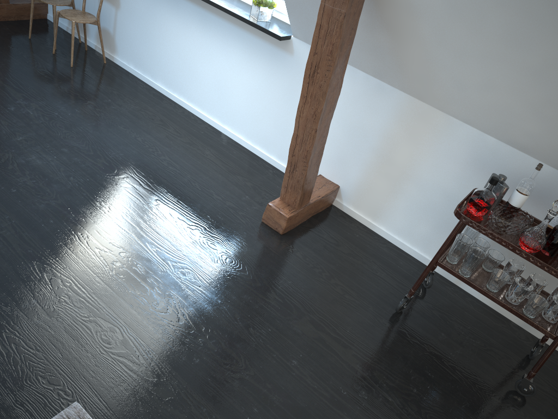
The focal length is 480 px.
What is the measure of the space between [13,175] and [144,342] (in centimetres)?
142

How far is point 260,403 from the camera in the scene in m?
2.09

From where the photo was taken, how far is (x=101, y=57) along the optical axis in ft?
14.7

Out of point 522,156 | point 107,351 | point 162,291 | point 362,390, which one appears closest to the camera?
point 107,351

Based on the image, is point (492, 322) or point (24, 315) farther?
point (492, 322)

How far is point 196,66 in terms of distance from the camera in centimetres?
386

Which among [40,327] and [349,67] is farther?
[349,67]

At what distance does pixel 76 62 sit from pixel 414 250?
129 inches

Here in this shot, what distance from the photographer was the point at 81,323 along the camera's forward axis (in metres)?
2.18

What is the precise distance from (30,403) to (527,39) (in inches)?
96.1

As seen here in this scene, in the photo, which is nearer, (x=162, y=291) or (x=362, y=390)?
(x=362, y=390)

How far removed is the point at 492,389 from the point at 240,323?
1346 millimetres

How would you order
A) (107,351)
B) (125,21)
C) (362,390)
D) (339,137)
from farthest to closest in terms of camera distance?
(125,21), (339,137), (362,390), (107,351)

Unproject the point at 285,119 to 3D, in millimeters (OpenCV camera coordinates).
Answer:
(49, -654, 3503)

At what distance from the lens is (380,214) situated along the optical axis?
3.29 meters

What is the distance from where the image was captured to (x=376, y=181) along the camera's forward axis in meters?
3.22

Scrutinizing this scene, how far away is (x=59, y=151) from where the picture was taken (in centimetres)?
315

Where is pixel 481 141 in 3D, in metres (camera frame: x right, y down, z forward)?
(1.15, -0.38, 2.73)

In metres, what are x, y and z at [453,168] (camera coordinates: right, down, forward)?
(1.04, -0.25, 2.88)

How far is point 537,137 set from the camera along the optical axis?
2443 mm

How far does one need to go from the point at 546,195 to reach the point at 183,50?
2.82 m

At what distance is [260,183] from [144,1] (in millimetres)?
1870

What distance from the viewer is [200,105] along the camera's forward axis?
13.1ft
